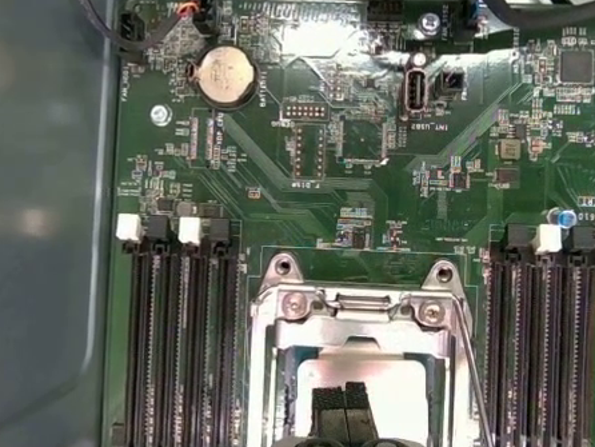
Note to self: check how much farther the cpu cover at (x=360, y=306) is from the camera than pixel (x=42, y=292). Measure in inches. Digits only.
1

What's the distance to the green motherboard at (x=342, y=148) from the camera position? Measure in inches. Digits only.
7

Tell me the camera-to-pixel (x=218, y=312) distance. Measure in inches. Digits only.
7

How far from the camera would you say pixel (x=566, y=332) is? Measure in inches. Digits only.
7

